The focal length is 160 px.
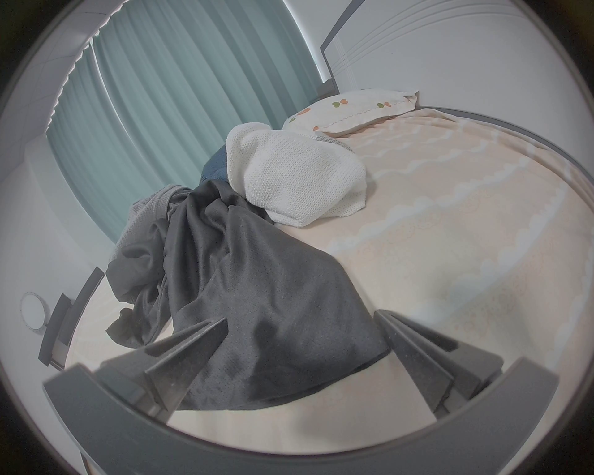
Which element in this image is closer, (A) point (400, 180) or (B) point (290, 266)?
(B) point (290, 266)

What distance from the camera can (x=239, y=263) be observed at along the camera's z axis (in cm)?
12.9

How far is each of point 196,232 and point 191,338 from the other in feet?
0.41

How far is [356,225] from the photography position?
0.14 m

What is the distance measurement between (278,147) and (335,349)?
16.4 cm

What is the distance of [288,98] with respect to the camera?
1.02 metres

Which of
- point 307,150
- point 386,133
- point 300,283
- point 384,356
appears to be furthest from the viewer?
point 386,133

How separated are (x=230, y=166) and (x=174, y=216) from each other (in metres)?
0.12

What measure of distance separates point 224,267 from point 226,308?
37 millimetres

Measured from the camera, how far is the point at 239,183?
0.17 metres

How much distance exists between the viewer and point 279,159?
141 millimetres

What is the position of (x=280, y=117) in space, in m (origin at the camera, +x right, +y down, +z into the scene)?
(-0.127, -0.980, 1.109)

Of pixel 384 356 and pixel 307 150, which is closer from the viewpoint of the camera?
pixel 384 356

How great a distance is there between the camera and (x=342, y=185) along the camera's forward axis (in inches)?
5.52

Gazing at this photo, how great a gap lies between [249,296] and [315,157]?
0.13 meters

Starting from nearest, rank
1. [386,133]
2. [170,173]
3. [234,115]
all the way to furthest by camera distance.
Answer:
1. [386,133]
2. [234,115]
3. [170,173]

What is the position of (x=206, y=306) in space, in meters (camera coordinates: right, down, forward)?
(-0.078, 0.059, 0.121)

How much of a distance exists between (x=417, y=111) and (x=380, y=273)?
1.646ft

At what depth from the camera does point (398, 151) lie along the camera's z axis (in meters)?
0.21

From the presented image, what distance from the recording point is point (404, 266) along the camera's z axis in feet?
0.31

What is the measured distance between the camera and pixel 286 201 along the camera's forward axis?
152mm

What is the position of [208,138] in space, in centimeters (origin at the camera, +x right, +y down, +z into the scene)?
(-73.7, -83.2, 110.9)

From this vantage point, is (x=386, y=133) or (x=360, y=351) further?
(x=386, y=133)
